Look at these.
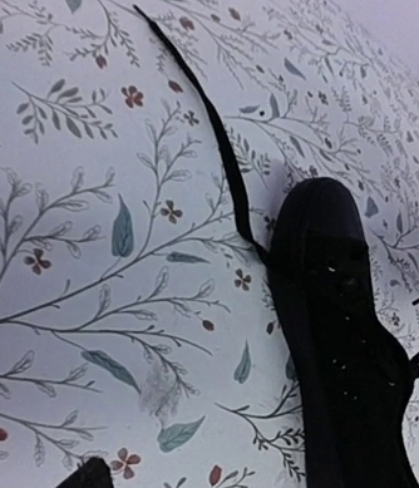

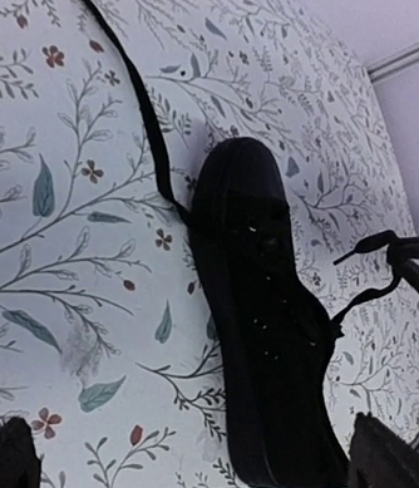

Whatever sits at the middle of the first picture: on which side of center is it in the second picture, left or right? left
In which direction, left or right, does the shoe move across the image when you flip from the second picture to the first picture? right
